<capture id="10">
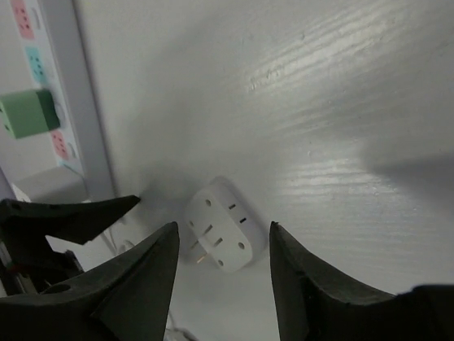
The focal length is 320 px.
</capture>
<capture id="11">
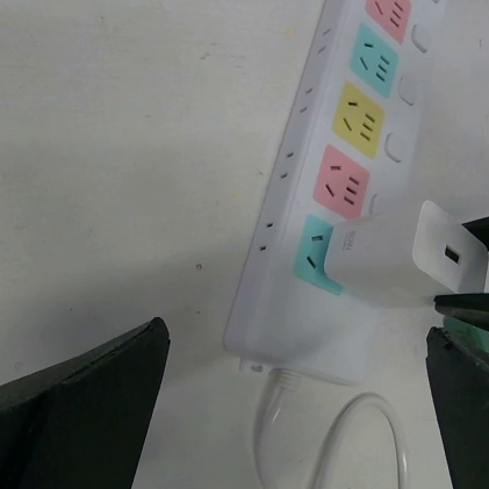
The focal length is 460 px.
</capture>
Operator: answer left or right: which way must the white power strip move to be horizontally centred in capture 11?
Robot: Left
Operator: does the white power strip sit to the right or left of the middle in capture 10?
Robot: Left
